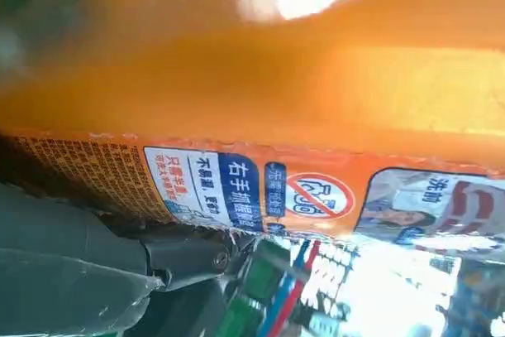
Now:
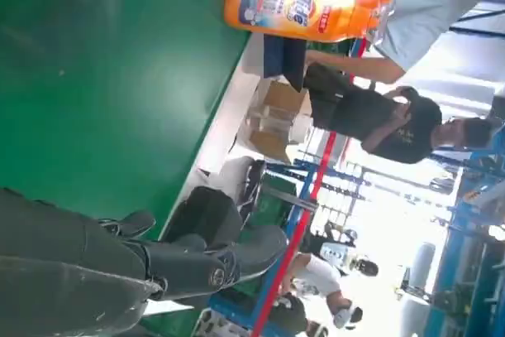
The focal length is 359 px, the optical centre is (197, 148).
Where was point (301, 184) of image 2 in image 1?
[296, 251]
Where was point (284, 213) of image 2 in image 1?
[275, 280]
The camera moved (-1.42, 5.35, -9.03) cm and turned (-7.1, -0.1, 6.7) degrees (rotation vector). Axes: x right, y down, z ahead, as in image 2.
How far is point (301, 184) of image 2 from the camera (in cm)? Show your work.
In image 1: (296, 251)
Lens distortion: small
With the camera's turn undone = (296, 251) rotated by (7.1, 0.1, -6.7) degrees = (303, 193)
Disparity in y = 193 - 184 = 9 px, too small to triangulate
Estimated depth ≈ 277.5 cm
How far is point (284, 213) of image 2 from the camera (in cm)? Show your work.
In image 1: (275, 280)
Lens distortion: small
With the camera's turn undone = (275, 280) rotated by (7.1, 0.1, -6.7) degrees = (285, 222)
Disparity in y = 222 - 213 = 9 px, too small to triangulate
Estimated depth ≈ 268.6 cm
